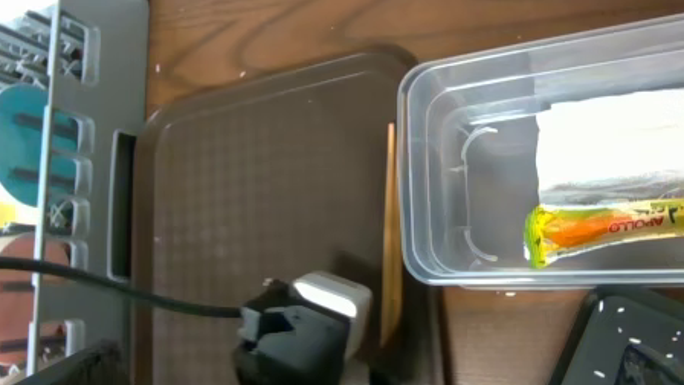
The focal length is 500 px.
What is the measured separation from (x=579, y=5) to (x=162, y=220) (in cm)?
41.6

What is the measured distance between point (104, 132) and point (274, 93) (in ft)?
0.572

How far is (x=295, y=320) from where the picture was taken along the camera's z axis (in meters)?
0.270

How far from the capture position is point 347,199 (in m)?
0.416

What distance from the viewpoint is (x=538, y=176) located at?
1.149 feet

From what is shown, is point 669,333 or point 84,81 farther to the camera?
point 84,81

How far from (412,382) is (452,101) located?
208mm

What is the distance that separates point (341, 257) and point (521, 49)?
0.209 m

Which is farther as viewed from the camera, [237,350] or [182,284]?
[182,284]

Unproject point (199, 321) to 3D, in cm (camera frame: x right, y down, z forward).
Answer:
(-13.2, 12.0, 46.2)

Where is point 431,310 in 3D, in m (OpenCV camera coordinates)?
(0.068, 0.089, 0.368)

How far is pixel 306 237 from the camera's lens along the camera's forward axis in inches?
16.84

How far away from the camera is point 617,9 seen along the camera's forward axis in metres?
0.352

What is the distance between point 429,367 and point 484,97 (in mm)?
201

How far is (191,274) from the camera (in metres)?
0.474

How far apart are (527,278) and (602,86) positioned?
0.139 metres

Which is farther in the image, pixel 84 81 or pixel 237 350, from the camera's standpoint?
pixel 84 81

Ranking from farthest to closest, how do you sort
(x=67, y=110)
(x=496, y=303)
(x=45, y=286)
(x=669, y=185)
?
(x=67, y=110)
(x=45, y=286)
(x=496, y=303)
(x=669, y=185)

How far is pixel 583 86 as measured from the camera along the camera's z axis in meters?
0.330

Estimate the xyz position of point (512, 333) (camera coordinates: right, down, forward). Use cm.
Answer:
(12.2, 10.1, 34.7)

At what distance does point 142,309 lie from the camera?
1.612ft

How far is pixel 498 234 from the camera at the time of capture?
1.166 ft

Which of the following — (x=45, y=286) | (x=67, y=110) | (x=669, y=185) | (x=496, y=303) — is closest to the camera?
(x=669, y=185)
